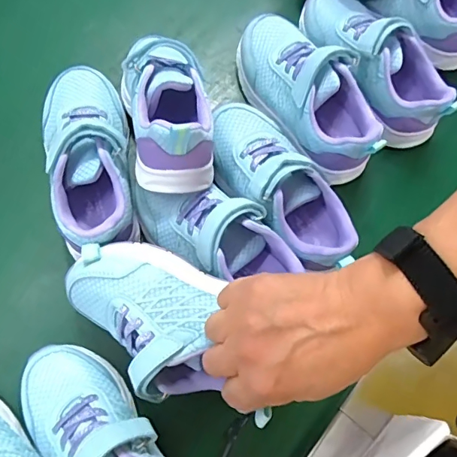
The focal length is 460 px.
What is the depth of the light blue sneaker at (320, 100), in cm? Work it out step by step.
Edges: (248, 23), (377, 151)
Actual span across the line of sight ≈ 16.7 cm
Span in the image = √((377 − 248)² + (151 − 23)²) = 182 px
Depth = focal length × actual span ÷ span in the image = 460 × 16.7 ÷ 182 = 42.2 cm
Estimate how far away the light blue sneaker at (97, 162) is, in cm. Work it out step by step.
Edges: (78, 65), (97, 243)
Actual span across the line of sight ≈ 15.2 cm
Span in the image = √((97 − 78)² + (243 − 65)²) = 179 px
Depth = focal length × actual span ÷ span in the image = 460 × 15.2 ÷ 179 = 39.1 cm
